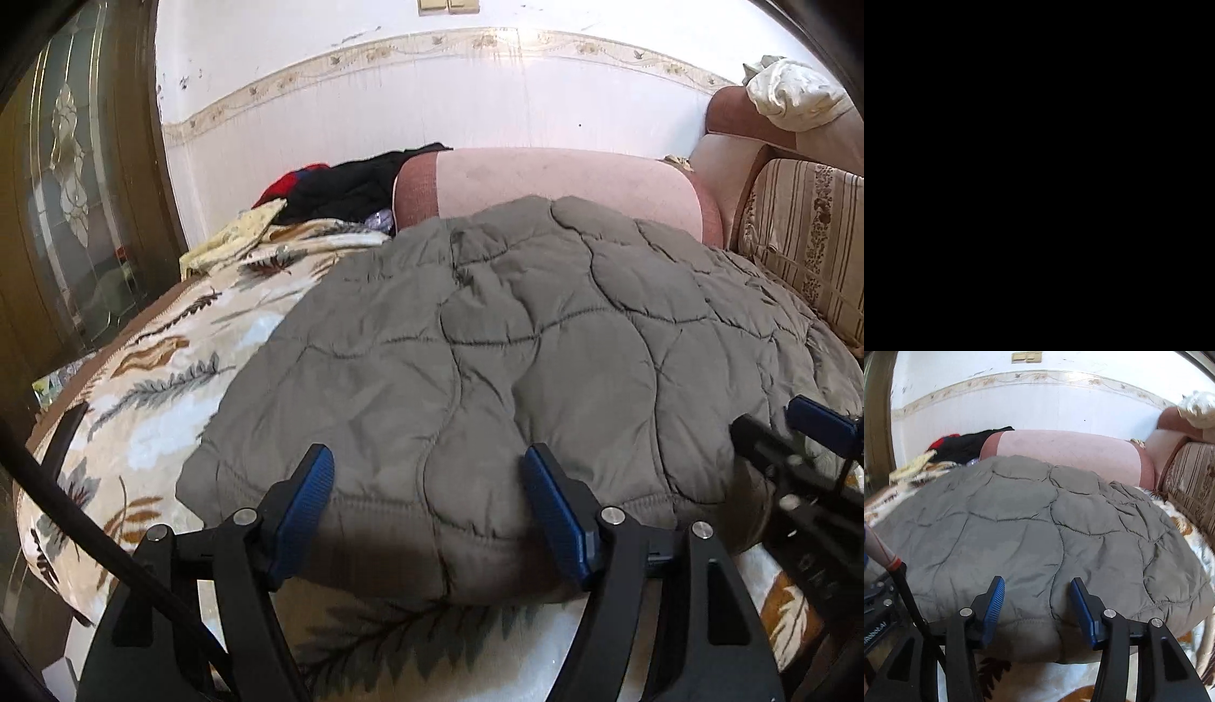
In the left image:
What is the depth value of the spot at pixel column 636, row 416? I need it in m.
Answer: Looks like 0.114 m.
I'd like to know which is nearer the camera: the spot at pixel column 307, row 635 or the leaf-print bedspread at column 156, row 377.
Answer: The spot at pixel column 307, row 635, by the look of it.
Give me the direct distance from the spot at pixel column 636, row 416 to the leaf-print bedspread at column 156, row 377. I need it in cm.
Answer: About 48.5 cm.
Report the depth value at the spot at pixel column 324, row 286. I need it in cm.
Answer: About 26.8 cm.
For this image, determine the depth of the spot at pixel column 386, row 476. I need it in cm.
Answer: About 11.9 cm from the camera.
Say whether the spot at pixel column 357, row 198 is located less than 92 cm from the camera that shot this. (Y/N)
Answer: Y
